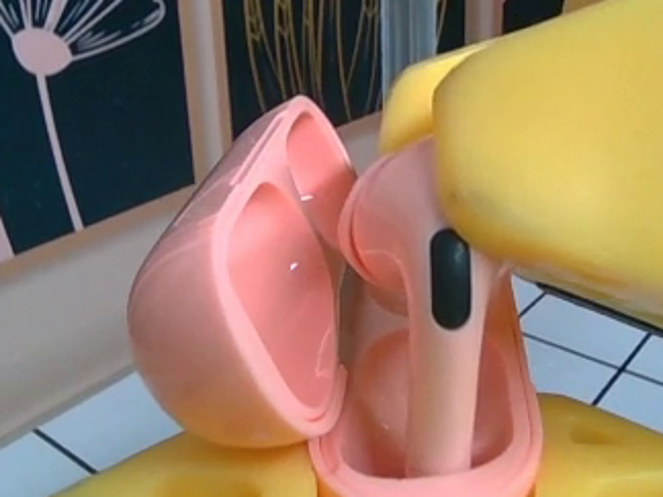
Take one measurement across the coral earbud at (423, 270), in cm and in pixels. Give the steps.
Physical size ≈ 2.6 cm
Edge pixels: (390, 156), (472, 437)
Size in the image = √((472 − 390)² + (437 − 156)²) = 293 px
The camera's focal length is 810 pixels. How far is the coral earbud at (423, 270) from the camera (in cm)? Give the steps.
Distance from the camera = focal length × physical size ÷ size in the image = 810 × 2.6 ÷ 293 = 7.2 cm
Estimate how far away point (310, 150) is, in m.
0.106
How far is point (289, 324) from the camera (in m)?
0.078
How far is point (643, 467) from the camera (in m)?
0.072
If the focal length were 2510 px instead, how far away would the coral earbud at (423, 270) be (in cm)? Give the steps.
Distance from the camera = focal length × physical size ÷ size in the image = 2510 × 2.6 ÷ 293 = 22.3 cm
